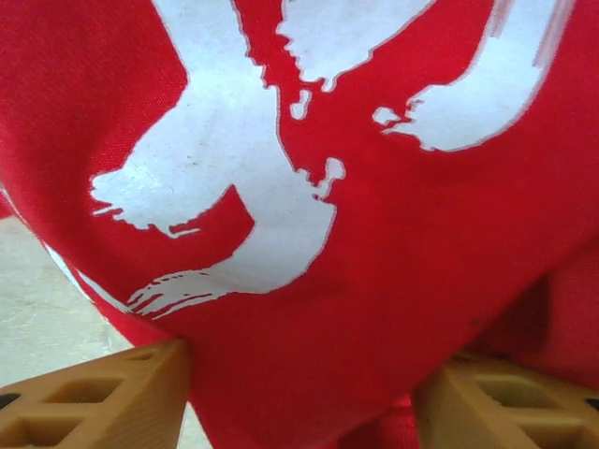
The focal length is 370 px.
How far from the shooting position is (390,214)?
0.231 ft

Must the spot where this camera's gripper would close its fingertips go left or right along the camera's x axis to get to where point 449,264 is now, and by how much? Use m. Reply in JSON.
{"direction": "right", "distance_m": 0.028}

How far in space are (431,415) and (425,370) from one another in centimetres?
1.1

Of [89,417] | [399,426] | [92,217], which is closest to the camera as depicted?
[89,417]

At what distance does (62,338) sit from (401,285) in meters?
0.14

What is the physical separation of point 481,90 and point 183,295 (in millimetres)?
72

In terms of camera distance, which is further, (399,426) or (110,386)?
(399,426)

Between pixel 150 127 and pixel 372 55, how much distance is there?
1.75 inches

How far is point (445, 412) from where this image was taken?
72mm

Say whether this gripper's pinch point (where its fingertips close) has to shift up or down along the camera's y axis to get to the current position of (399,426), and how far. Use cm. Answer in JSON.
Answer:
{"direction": "down", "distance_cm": 2.3}

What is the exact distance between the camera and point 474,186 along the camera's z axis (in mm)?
65

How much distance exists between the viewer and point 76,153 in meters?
0.07

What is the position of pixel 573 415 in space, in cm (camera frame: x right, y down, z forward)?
(4.5, 3.1, 5.9)

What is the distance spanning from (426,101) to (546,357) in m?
0.05

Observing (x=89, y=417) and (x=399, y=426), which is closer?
(x=89, y=417)

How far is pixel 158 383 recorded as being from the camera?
0.248 ft

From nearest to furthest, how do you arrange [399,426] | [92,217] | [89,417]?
[89,417], [92,217], [399,426]

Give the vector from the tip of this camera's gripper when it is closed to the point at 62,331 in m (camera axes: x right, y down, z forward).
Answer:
(-0.093, 0.009, 0.050)

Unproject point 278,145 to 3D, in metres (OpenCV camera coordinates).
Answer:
(-0.004, -0.014, 0.069)

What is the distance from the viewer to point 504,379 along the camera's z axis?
0.235 ft

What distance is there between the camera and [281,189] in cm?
7.2

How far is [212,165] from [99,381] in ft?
0.16

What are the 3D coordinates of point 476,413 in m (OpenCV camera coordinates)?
(0.030, 0.032, 0.061)

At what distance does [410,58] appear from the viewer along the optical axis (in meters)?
0.06

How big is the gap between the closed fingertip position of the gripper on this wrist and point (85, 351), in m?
0.10

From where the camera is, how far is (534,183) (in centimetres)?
6.2

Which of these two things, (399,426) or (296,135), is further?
(399,426)
